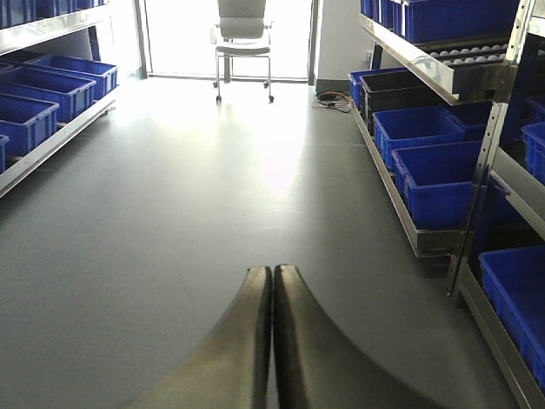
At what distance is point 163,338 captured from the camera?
135.0cm

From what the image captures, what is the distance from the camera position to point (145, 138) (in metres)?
2.92

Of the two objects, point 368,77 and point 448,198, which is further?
point 368,77

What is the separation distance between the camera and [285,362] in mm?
88

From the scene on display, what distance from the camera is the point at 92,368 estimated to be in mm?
1249

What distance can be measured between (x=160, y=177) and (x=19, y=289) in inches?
38.73

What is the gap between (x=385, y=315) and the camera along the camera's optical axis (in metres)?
1.46

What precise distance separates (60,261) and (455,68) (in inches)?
62.38

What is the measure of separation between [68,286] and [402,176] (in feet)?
4.15

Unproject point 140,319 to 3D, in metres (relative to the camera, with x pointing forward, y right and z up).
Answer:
(1.422, -0.431, -0.376)

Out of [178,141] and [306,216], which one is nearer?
[306,216]

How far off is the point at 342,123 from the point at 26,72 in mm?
2131

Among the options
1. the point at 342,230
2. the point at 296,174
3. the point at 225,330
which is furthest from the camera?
the point at 296,174

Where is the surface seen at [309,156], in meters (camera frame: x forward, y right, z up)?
(2.669, 0.227, 0.301)

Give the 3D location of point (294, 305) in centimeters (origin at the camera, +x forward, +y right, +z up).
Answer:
(9.4, 0.5, -2.2)

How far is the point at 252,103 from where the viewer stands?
3660mm

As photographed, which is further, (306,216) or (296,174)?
(296,174)

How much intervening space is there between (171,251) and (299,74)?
3.12 meters

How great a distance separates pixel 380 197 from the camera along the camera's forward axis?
2.18 metres

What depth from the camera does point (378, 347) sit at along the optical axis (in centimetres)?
133.9

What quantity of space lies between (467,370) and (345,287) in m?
0.47

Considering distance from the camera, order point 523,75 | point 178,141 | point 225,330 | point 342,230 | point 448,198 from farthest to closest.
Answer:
point 178,141 > point 342,230 > point 448,198 > point 523,75 > point 225,330

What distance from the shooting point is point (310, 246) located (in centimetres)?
181.1
